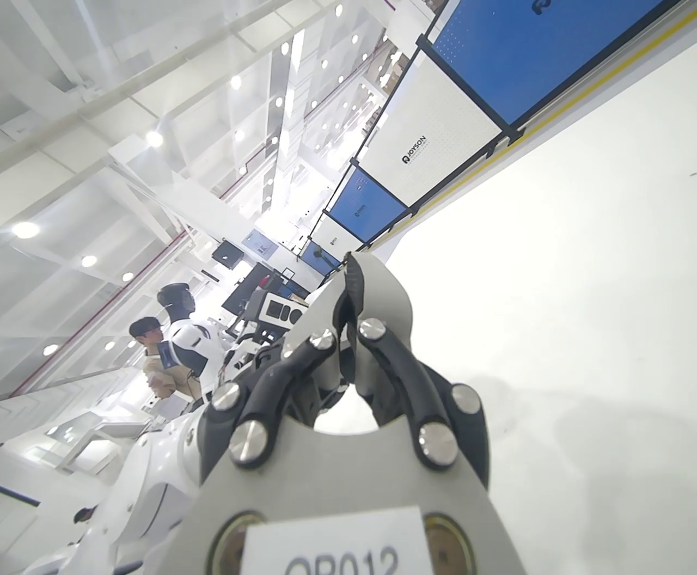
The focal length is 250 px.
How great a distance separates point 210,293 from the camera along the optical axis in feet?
14.925

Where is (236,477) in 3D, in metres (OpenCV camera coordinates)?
(-0.029, 0.047, 0.054)

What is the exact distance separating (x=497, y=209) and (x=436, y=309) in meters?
0.190

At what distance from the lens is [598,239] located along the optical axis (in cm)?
21.7

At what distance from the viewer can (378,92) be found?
18.077ft

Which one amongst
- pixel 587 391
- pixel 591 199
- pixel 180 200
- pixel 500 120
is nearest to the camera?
pixel 587 391

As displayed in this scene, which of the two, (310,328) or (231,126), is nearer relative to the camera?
(310,328)

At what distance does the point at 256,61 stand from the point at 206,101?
3.216ft

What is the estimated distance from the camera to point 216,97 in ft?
12.270

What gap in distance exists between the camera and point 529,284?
24.9 centimetres

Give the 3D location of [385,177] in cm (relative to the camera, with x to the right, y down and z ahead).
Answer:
(22.4, -96.8, 255.0)

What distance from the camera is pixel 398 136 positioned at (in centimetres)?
218.6

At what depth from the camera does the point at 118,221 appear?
3697mm

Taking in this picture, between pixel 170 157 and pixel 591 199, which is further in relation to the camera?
pixel 170 157

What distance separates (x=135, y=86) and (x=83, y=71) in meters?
0.478

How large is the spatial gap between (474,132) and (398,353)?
2.273 m

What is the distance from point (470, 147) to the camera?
6.460 feet

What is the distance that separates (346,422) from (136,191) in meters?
4.785

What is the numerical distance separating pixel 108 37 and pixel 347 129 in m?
3.918

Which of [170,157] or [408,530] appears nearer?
[408,530]

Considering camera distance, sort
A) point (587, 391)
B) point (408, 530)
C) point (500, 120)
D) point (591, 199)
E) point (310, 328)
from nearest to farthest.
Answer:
1. point (408, 530)
2. point (310, 328)
3. point (587, 391)
4. point (591, 199)
5. point (500, 120)

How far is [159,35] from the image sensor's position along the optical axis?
2.990 metres

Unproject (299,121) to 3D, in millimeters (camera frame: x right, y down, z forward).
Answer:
(-1353, -3109, 5052)
